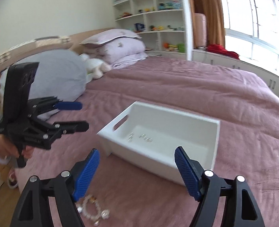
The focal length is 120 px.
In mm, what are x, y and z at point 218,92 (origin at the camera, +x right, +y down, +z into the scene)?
(415, -113, 535)

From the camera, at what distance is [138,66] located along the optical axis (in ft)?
3.931

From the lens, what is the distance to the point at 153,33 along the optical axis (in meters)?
1.444

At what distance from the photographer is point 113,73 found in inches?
37.41

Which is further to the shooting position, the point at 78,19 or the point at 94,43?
the point at 78,19

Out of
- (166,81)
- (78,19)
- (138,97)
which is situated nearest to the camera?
(138,97)

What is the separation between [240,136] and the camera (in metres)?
0.328

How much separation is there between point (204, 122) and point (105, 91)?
24.52 inches

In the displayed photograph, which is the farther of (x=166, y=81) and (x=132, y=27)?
(x=132, y=27)

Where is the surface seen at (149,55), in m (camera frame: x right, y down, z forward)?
(0.141, -0.811, 1.573)

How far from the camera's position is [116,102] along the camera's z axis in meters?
0.637

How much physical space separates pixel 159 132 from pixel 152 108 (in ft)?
0.303

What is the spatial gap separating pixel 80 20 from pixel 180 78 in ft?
4.927

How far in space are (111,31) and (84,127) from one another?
1.309 meters

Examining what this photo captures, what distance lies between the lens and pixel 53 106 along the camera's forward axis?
19.4 cm

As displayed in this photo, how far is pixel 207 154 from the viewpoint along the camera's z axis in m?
0.311

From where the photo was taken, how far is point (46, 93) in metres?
0.488
